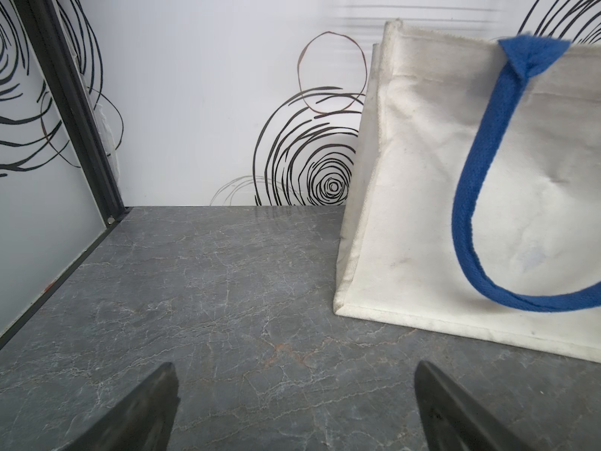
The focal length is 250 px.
The nearer to the camera, of the point at (x=181, y=189) and the point at (x=539, y=330), is the point at (x=539, y=330).
The camera sees the point at (x=344, y=374) at a depth of 0.227 meters.
Along the camera's viewing axis, the point at (x=32, y=391) is 0.202 meters out.
Seen from the camera, the point at (x=29, y=189) lies at a depth of 0.331 meters.
From the look of it, the point at (x=143, y=104) is 0.435 meters from the camera.
